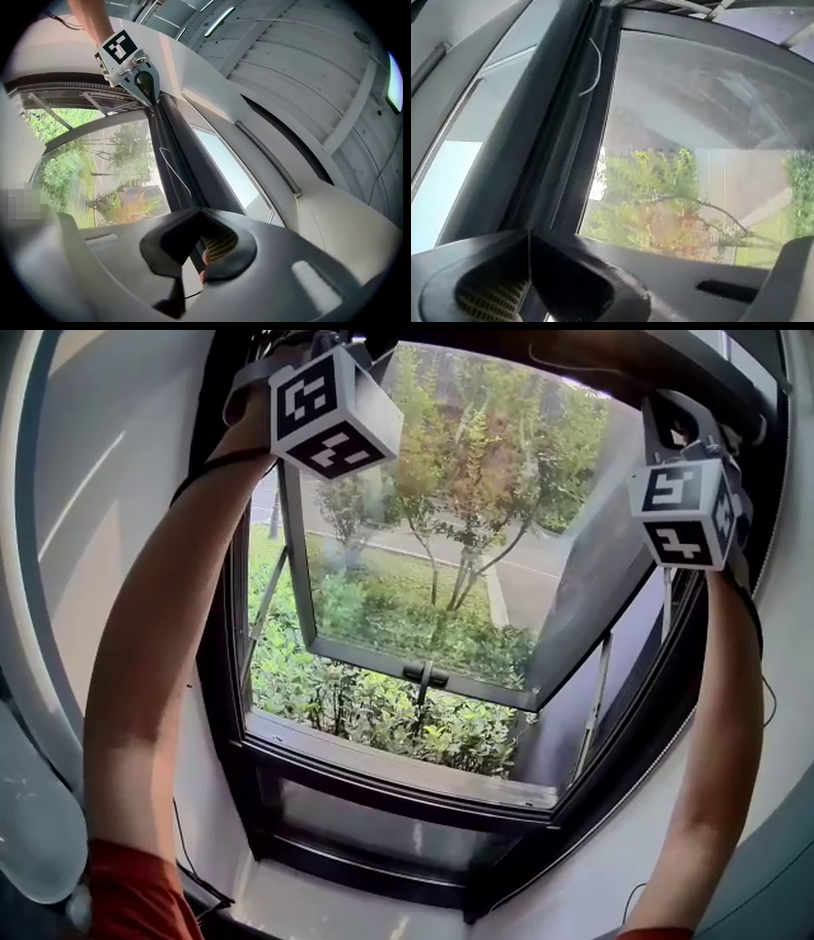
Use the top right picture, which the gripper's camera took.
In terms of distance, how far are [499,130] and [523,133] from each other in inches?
0.96

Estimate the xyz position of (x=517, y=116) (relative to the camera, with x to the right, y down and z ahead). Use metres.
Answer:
(-0.090, -0.043, 0.163)

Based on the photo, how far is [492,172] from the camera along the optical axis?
0.140 metres

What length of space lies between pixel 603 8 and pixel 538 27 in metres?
0.271

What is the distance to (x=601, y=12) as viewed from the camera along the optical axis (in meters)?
0.273

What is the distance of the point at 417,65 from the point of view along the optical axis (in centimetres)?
40.7

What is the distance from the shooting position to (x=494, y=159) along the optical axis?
144mm

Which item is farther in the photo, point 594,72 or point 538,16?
point 538,16

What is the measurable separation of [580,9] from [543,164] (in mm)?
271

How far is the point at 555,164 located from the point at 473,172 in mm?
77

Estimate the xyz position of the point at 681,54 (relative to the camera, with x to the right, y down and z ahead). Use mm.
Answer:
(164, -222, 394)

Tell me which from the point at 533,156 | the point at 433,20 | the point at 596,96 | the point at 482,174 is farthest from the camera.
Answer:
the point at 433,20

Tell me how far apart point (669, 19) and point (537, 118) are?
38.5cm

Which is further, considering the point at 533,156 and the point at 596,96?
the point at 596,96

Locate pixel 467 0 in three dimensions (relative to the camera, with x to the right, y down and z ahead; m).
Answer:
(-0.406, -0.515, 0.342)

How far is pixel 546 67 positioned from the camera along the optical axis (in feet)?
0.636

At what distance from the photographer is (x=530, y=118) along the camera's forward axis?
0.168 m

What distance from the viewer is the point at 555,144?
170 millimetres

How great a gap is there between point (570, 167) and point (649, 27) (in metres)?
0.390

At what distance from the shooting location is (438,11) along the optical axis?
0.350m

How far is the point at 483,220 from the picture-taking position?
12.8 centimetres

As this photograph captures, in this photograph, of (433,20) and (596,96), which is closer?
(596,96)

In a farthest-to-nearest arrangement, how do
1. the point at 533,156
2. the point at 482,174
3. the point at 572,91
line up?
1. the point at 572,91
2. the point at 533,156
3. the point at 482,174
